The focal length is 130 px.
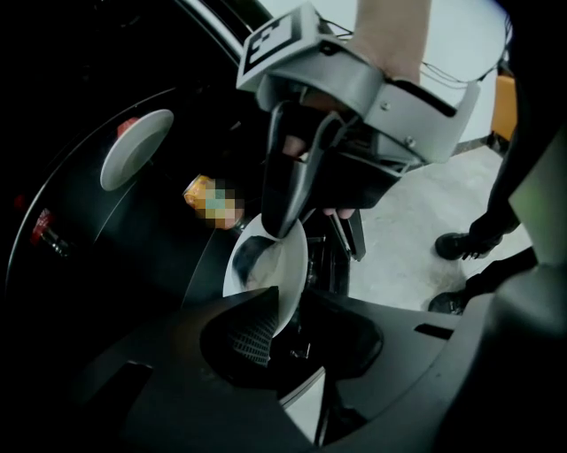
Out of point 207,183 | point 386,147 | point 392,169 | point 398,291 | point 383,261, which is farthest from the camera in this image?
point 383,261

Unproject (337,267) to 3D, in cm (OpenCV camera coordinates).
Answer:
(19.8, 16.2, 47.7)

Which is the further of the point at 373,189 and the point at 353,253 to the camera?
the point at 353,253

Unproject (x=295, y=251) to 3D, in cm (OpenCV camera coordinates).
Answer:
(0.8, 2.3, 11.1)

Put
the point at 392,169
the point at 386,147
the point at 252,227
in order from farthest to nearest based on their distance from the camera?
the point at 252,227, the point at 392,169, the point at 386,147

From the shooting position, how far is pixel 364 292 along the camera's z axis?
1.428ft

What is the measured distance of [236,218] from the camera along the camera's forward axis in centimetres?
25.0

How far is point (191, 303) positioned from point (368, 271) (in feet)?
1.909

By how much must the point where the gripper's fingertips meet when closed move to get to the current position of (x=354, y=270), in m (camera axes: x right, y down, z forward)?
(0.272, 0.131, 0.383)

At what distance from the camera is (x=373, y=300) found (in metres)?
0.405

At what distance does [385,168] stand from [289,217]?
0.083m

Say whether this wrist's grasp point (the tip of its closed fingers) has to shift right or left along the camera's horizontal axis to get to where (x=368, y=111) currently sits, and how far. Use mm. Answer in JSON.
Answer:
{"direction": "right", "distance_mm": 32}

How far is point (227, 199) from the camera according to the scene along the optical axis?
23.1cm

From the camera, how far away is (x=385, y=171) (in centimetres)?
8.3

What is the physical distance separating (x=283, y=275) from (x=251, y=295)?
0.037 metres

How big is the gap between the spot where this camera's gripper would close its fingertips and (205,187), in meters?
0.204

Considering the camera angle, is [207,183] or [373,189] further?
[207,183]

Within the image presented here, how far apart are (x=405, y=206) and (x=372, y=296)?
0.447m

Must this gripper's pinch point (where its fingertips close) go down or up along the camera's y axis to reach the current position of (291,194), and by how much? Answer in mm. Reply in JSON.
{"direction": "up", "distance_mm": 74}

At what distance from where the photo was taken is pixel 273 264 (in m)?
0.122

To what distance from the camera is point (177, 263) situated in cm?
24.7

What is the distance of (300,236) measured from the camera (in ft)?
0.371

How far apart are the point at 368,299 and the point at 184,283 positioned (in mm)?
580

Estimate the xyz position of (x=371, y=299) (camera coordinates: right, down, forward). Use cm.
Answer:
(32.0, 27.8, 41.0)

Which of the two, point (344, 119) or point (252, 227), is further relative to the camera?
point (252, 227)

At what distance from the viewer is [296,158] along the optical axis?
3.01 inches

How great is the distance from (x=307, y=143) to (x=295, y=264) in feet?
0.292
